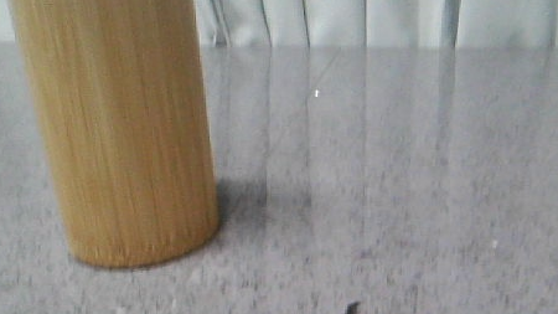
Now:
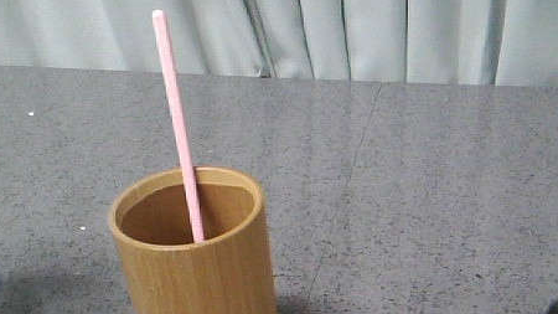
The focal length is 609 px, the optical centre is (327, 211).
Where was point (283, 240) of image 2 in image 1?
[228, 142]
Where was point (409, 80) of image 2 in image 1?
[369, 43]
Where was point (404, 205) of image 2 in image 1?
[363, 119]
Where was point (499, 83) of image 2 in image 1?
[459, 44]
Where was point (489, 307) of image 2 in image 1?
[456, 182]
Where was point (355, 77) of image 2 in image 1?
[313, 42]
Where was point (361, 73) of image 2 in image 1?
[320, 37]
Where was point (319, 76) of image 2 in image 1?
[276, 42]
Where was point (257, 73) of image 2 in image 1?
[212, 41]
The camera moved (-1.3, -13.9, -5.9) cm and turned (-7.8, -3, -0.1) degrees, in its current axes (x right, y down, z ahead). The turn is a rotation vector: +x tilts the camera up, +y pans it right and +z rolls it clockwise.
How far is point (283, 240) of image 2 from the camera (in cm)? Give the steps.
Same point in image 1: (228, 142)
Lens distortion: small
With the camera's turn undone = (228, 142) rotated by (7.8, 3, 0.1) degrees = (259, 57)
Disparity in y = 57 − 240 = -183 px
Pixels from centre = 57 − 211 = -154 px
Depth = (focal length × move down − pixels from centre × move ahead) ÷ disparity = (609 × (-13.9) − (-154) × (-5.9)) ÷ (-183) = (-8465.1 − 908.6) ÷ (-183) = -9373.7 ÷ (-183) = 51.2 cm
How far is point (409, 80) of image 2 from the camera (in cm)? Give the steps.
Same point in image 1: (369, 43)
Lens distortion: small
With the camera's turn undone = (369, 43) rotated by (7.8, 3, 0.1) degrees = (404, -51)
Disparity in y = -51 − 80 = -131 px
Pixels from centre = -51 − 211 = -262 px
Depth = (focal length × move down − pixels from centre × move ahead) ÷ disparity = (609 × (-13.9) − (-262) × (-5.9)) ÷ (-131) = (-8465.1 − 1545.8) ÷ (-131) = -10010.9 ÷ (-131) = 76.4 cm
